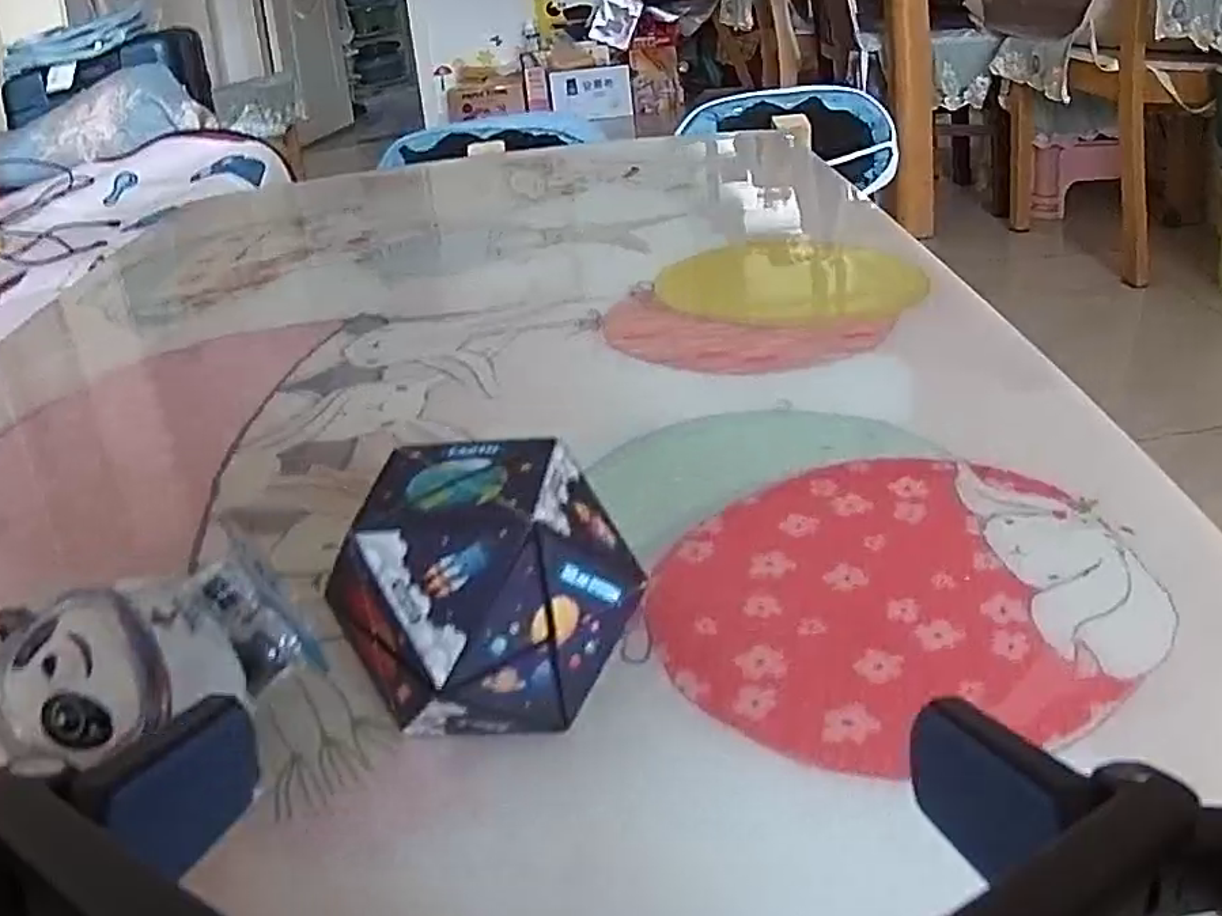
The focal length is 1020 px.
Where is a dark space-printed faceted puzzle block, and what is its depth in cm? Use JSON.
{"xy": [490, 585], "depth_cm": 18.4}
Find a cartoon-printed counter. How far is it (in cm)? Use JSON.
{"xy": [867, 822], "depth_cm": 17.4}
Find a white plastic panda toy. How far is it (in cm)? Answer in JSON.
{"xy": [106, 666], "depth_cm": 17.4}
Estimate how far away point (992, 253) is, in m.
1.72
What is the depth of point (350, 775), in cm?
20.1
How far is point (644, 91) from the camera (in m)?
3.52
